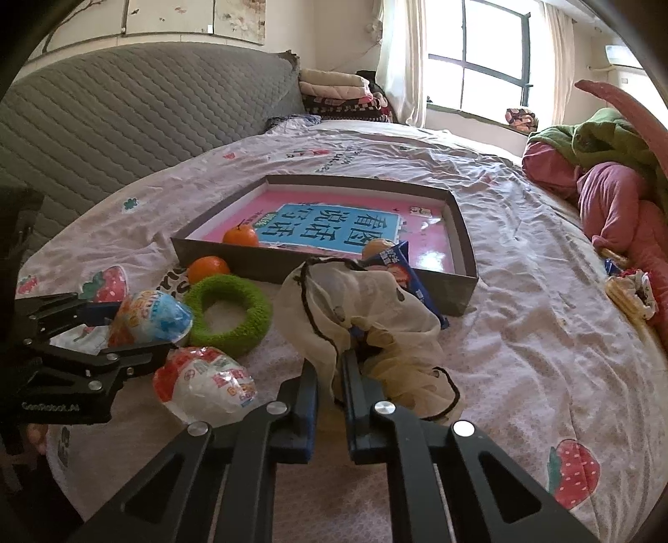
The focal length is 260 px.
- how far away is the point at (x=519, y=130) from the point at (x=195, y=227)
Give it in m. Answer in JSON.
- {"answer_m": 3.126}
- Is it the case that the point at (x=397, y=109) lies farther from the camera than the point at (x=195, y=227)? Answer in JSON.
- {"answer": true}
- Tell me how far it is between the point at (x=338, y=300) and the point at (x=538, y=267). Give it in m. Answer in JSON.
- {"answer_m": 0.298}
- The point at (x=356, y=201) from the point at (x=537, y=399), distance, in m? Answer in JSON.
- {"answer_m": 0.334}
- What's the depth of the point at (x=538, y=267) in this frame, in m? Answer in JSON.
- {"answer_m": 0.252}
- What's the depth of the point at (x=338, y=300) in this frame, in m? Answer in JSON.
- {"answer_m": 0.118}
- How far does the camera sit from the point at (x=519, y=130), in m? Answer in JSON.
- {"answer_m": 1.771}
